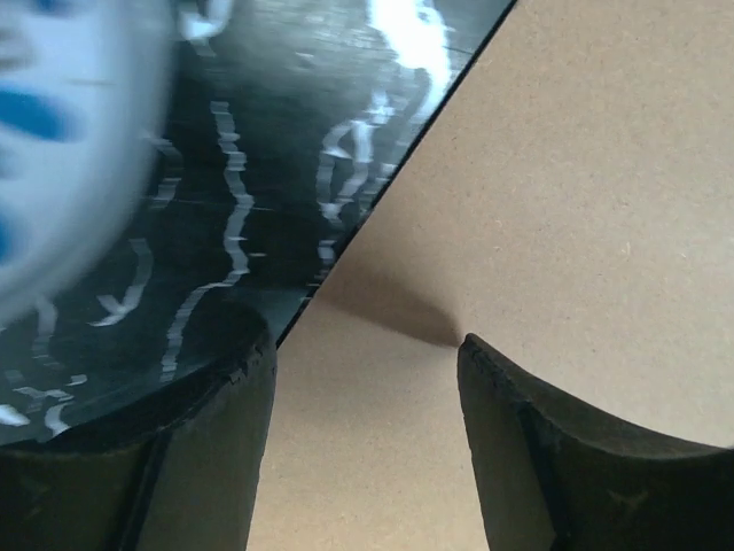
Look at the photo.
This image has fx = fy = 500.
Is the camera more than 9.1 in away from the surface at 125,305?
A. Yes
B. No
B. No
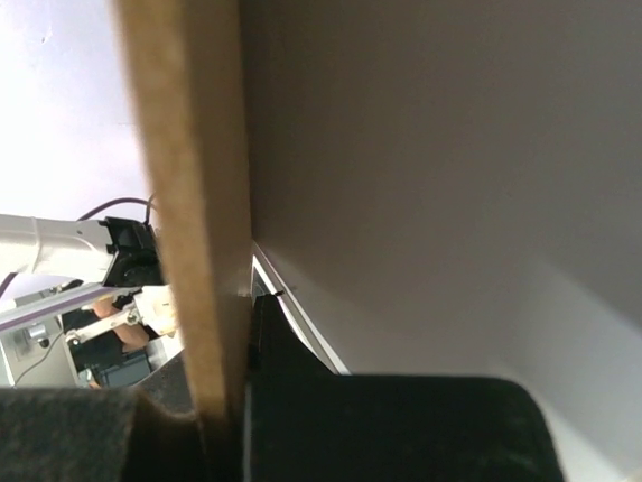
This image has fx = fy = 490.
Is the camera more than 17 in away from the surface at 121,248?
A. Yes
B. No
A. Yes
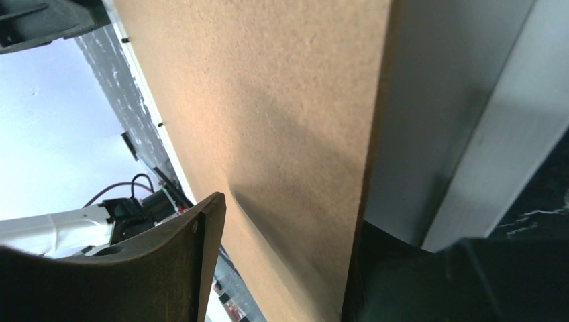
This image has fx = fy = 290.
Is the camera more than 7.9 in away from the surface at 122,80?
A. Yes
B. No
A. Yes
